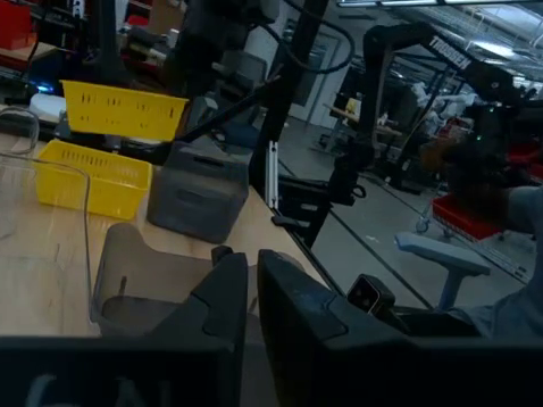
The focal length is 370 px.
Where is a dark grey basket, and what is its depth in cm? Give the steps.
Pixel: (199, 191)
Edges: (153, 179), (241, 208)
Apparent size = sqrt((241 - 153)^2 + (208 - 179)^2) = 93 px
True size: about 12.8 cm
Depth = focal length * true size / apparent size = 370 * 12.8 / 93 = 50.9 cm
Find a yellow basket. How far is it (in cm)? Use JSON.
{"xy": [120, 190], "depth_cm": 49.2}
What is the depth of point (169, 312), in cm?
37.2
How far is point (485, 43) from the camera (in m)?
3.931
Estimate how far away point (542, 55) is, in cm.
379.9
